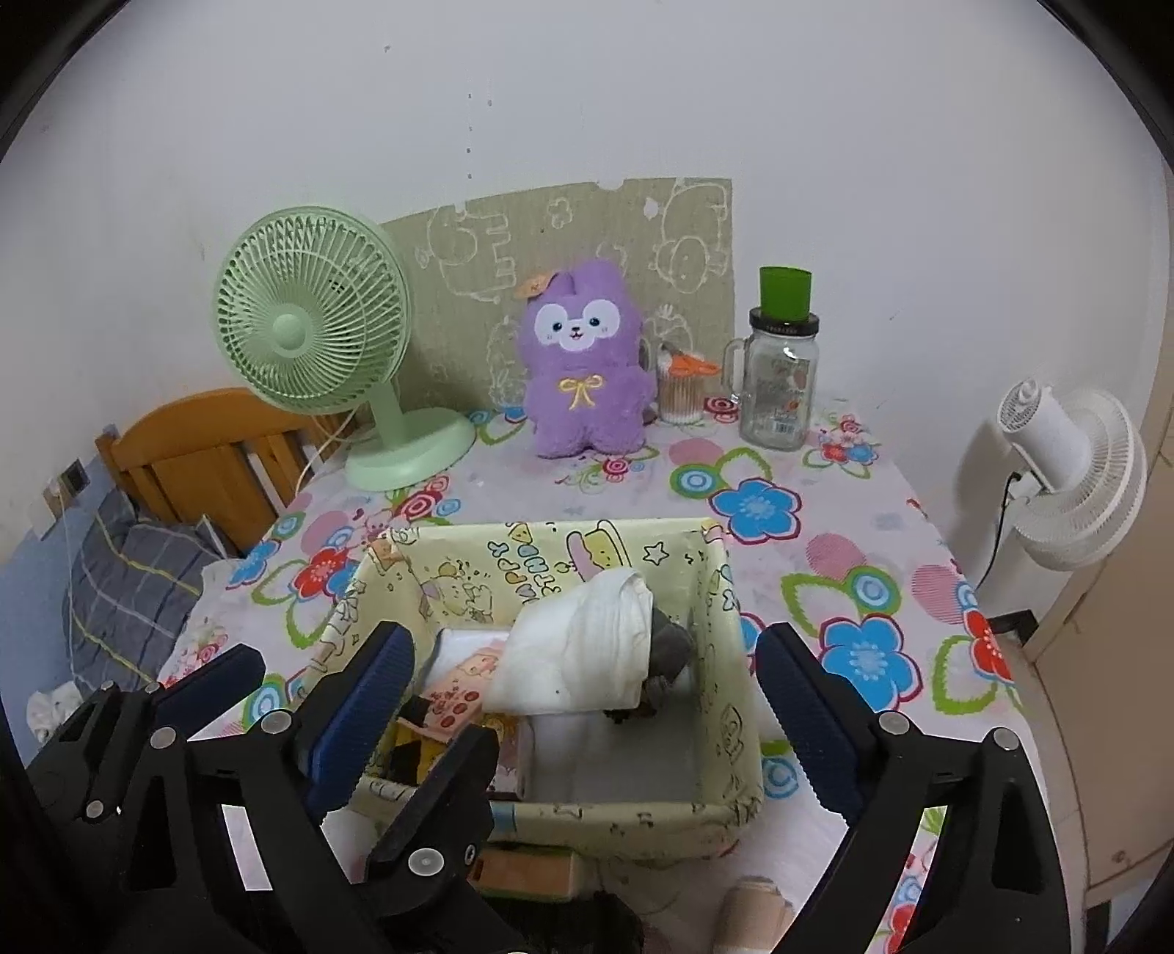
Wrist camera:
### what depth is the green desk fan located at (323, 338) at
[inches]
Estimated at 13.0 inches.

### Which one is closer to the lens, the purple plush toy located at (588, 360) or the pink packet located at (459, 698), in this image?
The pink packet is in front.

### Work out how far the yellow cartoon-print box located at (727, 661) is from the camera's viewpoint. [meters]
It's 0.168 meters away.

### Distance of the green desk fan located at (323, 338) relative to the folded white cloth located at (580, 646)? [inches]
About 13.2 inches apart.

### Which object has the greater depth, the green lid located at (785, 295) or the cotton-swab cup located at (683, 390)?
That's the cotton-swab cup.

